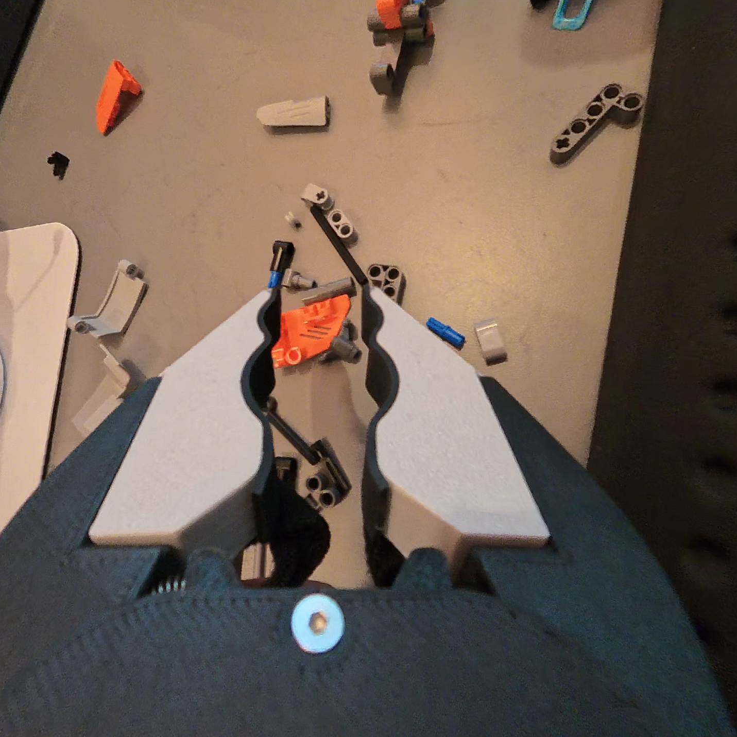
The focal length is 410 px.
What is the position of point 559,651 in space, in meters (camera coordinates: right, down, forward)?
(0.021, 0.031, 0.053)

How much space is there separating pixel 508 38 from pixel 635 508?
18.9 centimetres

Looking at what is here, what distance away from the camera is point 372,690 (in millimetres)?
47

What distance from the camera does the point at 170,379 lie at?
8.9 centimetres

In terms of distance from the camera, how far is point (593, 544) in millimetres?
68

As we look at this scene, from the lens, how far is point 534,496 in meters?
0.073

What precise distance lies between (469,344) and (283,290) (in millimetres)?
89

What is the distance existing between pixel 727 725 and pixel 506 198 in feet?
0.526

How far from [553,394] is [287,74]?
0.205m

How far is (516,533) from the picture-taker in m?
0.068

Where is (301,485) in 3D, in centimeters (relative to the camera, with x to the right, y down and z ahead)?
(-3.1, 4.9, 18.2)

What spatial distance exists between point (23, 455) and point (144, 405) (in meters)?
0.214

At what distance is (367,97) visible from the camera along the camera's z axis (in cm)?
19.3

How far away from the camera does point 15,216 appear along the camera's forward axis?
0.257 meters

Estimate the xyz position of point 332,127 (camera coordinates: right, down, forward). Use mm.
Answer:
(-19, -121, 196)

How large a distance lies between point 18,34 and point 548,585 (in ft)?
1.527

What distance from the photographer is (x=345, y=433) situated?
0.585ft

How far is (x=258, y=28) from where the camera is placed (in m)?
0.216
